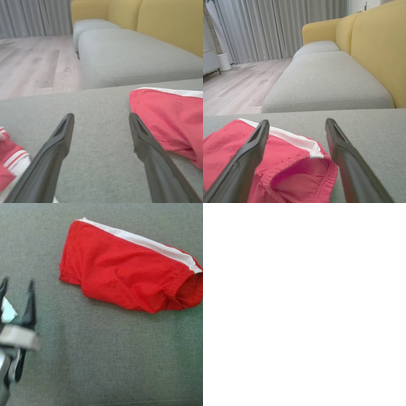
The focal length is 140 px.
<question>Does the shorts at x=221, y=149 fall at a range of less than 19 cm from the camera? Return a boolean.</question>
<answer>false</answer>
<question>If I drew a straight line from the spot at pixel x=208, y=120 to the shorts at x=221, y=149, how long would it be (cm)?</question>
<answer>23.8 cm</answer>
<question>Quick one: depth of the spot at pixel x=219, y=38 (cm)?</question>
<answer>329.3 cm</answer>
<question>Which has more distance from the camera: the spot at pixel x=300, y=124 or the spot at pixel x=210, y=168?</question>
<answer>the spot at pixel x=300, y=124</answer>
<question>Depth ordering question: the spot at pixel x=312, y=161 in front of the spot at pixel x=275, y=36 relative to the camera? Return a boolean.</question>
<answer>true</answer>
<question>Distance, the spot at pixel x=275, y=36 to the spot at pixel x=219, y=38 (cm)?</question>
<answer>134.2 cm</answer>
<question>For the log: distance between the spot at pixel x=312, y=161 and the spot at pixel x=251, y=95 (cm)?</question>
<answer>157.3 cm</answer>
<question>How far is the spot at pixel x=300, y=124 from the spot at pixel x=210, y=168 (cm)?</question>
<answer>21.4 cm</answer>
